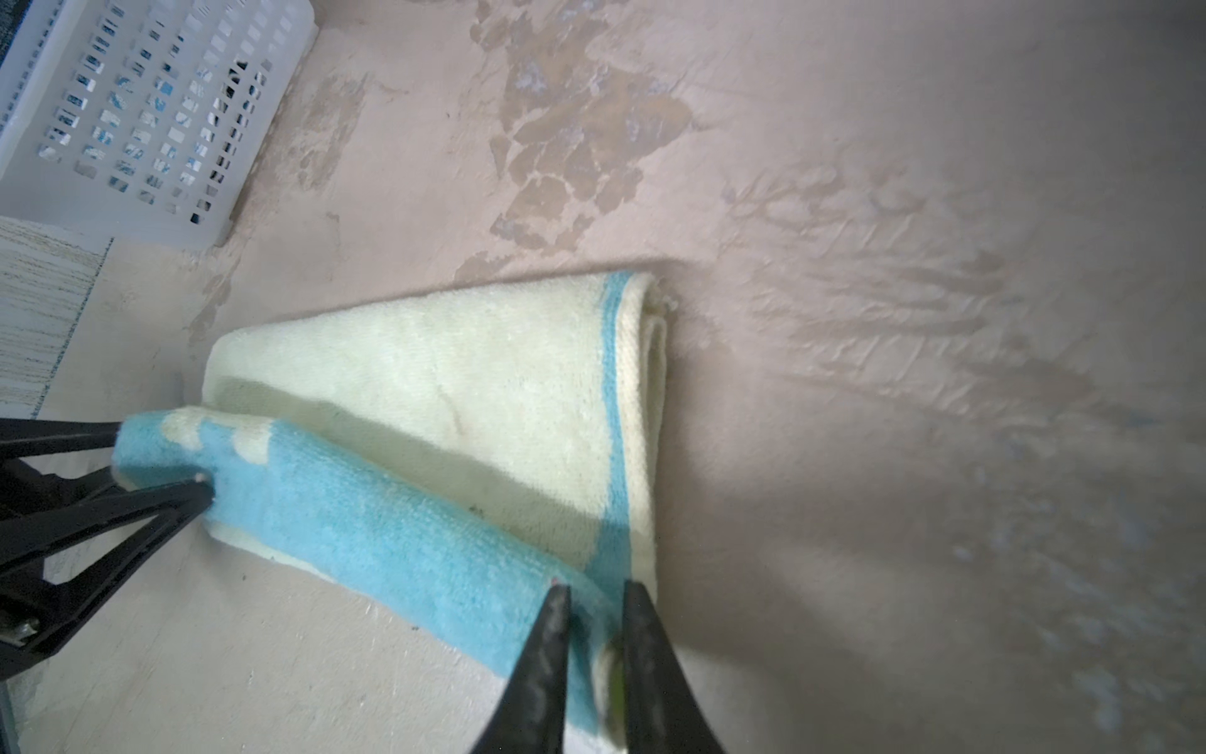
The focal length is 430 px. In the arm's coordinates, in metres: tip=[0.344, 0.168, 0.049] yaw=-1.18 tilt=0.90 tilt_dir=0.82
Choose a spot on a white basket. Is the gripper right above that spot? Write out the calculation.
White basket: pixel (144, 90)
Going straight down, the gripper lands at: (602, 609)
Offset right in the picture ≈ -0.276 m
Offset up in the picture ≈ 0.248 m
Picture right, in the arm's axes = (cos(yaw), sin(yaw)) = (cos(-1.18), sin(-1.18)) = (0.381, -0.925)
Picture up, in the arm's axes = (-sin(yaw), cos(yaw)) = (0.925, 0.381)
Move = offset right · picture right + offset up · picture up = -0.276 · (0.381, -0.925) + 0.248 · (0.925, 0.381) = (0.124, 0.350) m
Target = tip + move = (0.344, 0.168) + (0.124, 0.350) = (0.468, 0.518) m
Length of the move = √(0.124² + 0.350²) = 0.371 m
Lined up (within 0.02 m)? 0.371 ≥ 0.02, so no
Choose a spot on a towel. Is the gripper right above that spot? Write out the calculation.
Towel: pixel (475, 404)
Going straight down, the gripper lands at: (602, 609)
Offset right in the picture ≈ -0.053 m
Offset up in the picture ≈ 0.054 m
Picture right, in the arm's axes = (cos(yaw), sin(yaw)) = (cos(-1.18), sin(-1.18)) = (0.381, -0.925)
Picture up, in the arm's axes = (-sin(yaw), cos(yaw)) = (0.925, 0.381)
Move = offset right · picture right + offset up · picture up = -0.053 · (0.381, -0.925) + 0.054 · (0.925, 0.381) = (0.030, 0.070) m
Target = tip + move = (0.344, 0.168) + (0.030, 0.070) = (0.374, 0.238) m
Length of the move = √(0.030² + 0.070²) = 0.076 m
Lined up (within 0.02 m)? 0.076 ≥ 0.02, so no
